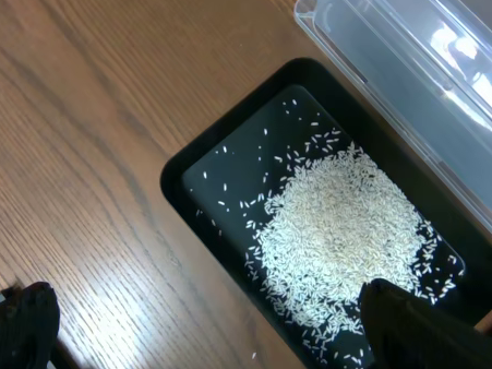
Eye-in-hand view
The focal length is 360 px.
Along the gripper's forward direction, how far do the fingertips have left to the black tray seen at (302, 91)? ~29 cm
Quick one: lateral offset from the jaws to the black tray seen at (302, 91)? 10 cm right
